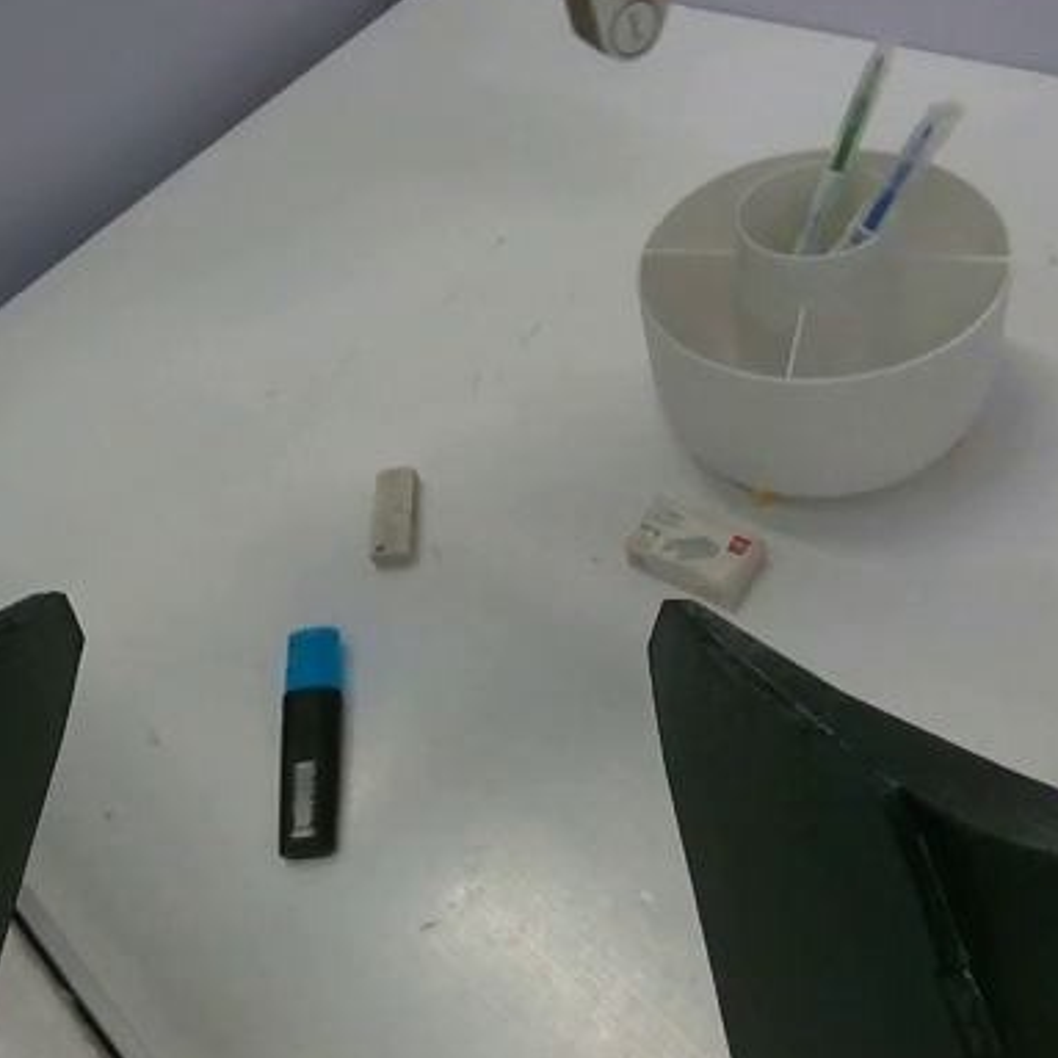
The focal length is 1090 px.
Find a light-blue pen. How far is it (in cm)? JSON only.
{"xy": [932, 133], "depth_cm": 38.1}
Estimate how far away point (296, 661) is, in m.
0.496
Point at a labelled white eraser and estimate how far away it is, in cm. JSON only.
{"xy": [686, 548], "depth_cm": 47.4}
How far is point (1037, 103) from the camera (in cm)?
60.9
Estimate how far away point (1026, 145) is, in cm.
59.2
